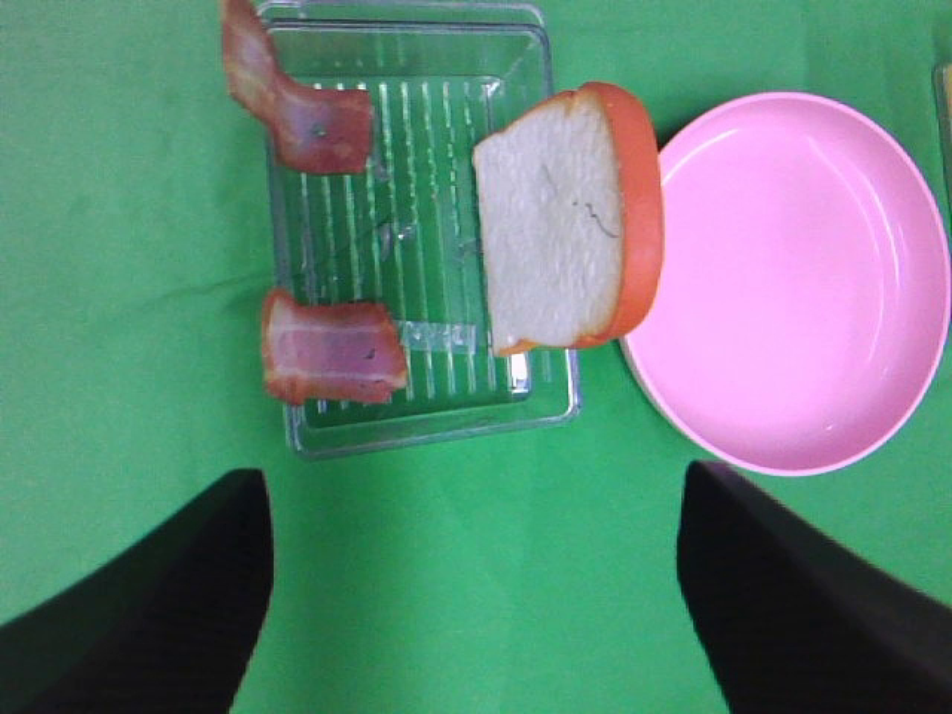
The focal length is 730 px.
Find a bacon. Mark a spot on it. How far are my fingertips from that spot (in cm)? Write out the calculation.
Where the fingertips would meet: at (472, 517), depth ≈ 12.1 cm
Bacon: at (322, 350), depth ≈ 35.3 cm
Forward = object depth - fingertip depth = 35.3 - 12.1 = 23.2 cm
Right of the fingertips ≈ -7.3 cm
Down from the fingertips ≈ -1.9 cm
Straight-line distance = √(forward² + right² + down²) = √(23.2² + (-7.3)² + (-1.9)²) = 24.4 cm
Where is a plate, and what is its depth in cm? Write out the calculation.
Position in the image: (789, 342)
Edge pixels: (757, 471), (832, 101)
Size in the image = √((832 - 757)² + (471 - 101)²) = 378 px
True size ≈ 20.6 cm
Distance = focal length × true size / size in the image = 730 × 20.6 / 378 = 39.8 cm
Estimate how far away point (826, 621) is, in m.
0.077
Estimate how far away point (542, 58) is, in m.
0.349
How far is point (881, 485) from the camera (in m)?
0.449
